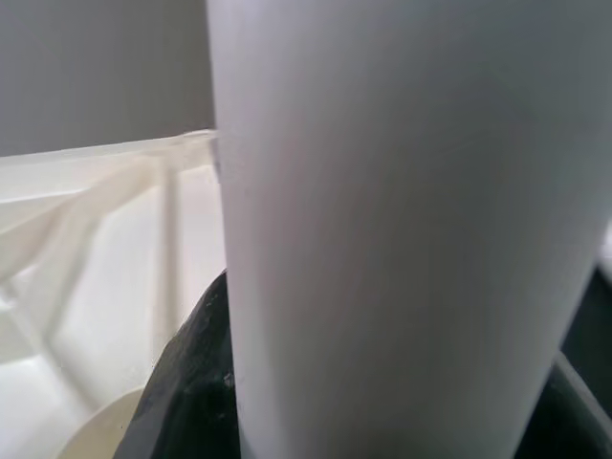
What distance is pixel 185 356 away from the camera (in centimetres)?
6.2

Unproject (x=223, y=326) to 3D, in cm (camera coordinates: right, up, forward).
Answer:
(-1.4, -1.7, 6.5)

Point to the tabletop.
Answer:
(95, 239)

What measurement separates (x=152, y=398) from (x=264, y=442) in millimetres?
18

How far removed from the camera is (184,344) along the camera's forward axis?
0.064m

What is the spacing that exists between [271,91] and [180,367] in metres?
0.044

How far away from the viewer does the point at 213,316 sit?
0.066m

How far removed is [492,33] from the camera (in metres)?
0.039

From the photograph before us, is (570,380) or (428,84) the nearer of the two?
(428,84)

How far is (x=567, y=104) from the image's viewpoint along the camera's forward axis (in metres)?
0.042

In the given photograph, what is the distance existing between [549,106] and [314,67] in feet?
0.085

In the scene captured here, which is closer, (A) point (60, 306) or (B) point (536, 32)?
(B) point (536, 32)

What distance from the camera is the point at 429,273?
49mm

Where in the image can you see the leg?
(402, 229)

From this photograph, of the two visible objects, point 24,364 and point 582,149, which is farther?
point 24,364

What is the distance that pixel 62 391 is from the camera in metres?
0.217

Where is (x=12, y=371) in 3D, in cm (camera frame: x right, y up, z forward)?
(-17.2, -8.7, 22.5)

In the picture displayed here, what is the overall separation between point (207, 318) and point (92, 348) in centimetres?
22.9

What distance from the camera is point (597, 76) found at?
0.134 ft
